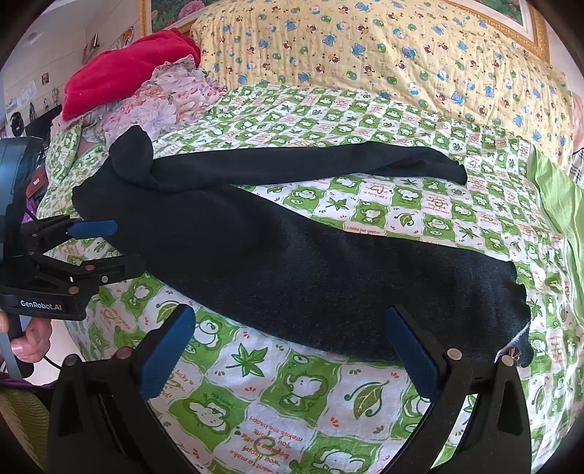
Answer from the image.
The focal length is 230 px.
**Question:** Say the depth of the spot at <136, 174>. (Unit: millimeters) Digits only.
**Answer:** 286

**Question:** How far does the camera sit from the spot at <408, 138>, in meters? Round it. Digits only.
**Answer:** 0.37

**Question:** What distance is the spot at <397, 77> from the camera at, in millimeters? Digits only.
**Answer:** 401

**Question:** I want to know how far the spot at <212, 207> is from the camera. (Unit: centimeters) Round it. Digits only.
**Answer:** 25

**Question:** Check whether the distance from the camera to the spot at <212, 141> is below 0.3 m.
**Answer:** no

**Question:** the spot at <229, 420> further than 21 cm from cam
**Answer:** no

